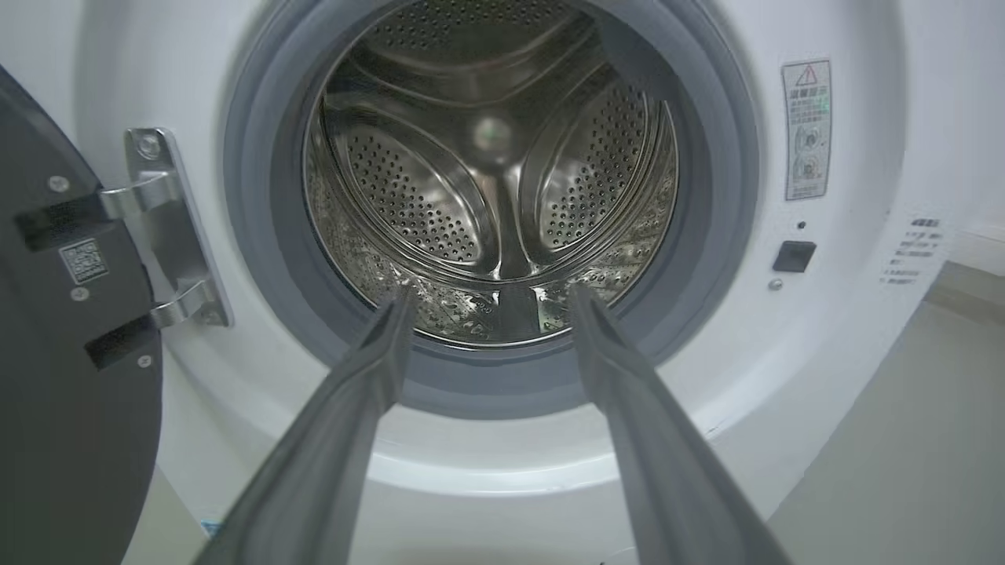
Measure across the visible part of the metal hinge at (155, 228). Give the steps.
Physical size ≈ 12.1 cm
Edge pixels: (125, 133), (184, 319)
Apparent size = √((184 - 125)² + (319 - 133)²) = 195 px
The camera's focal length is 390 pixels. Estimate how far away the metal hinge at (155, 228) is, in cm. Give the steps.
Depth = focal length · physical size / apparent size = 390 · 12.1 / 195 = 24.2 cm
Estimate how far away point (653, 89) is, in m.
0.25
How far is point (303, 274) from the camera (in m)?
0.29
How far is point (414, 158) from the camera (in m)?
0.62
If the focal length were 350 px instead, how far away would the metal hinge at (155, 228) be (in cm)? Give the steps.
Depth = focal length · physical size / apparent size = 350 · 12.1 / 195 = 21.7 cm
